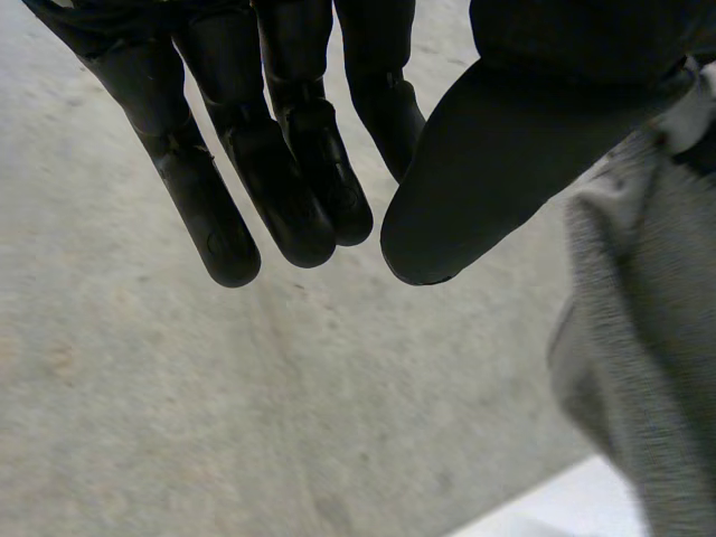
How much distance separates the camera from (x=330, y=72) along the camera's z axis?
2.642ft

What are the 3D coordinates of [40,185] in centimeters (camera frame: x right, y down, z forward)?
(-43.9, -12.0, 60.0)

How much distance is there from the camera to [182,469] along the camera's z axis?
22.42 inches

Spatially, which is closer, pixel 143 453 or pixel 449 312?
pixel 143 453

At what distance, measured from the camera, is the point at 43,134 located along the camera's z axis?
24.30 inches

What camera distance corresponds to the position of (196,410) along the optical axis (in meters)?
0.592

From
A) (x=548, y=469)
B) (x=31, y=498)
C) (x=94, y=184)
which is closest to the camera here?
(x=31, y=498)

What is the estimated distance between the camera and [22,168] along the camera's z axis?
598 millimetres

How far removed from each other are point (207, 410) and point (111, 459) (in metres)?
0.125

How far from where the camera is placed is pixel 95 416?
553mm

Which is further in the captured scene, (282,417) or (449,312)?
(449,312)

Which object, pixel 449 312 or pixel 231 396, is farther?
pixel 449 312

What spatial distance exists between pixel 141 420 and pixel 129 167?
0.361 metres

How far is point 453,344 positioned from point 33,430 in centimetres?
60.2

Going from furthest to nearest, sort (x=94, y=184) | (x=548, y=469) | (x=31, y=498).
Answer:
1. (x=548, y=469)
2. (x=94, y=184)
3. (x=31, y=498)

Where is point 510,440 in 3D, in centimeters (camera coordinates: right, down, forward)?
(25.5, 28.3, 73.5)

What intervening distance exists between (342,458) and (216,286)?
0.311 metres

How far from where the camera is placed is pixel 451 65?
915mm

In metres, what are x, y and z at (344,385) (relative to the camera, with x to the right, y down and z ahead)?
(-0.023, 0.172, 0.667)

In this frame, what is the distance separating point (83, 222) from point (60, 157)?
10.2cm

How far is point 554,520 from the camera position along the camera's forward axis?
0.620m

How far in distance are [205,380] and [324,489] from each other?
0.228 meters

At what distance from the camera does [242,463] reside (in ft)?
1.949
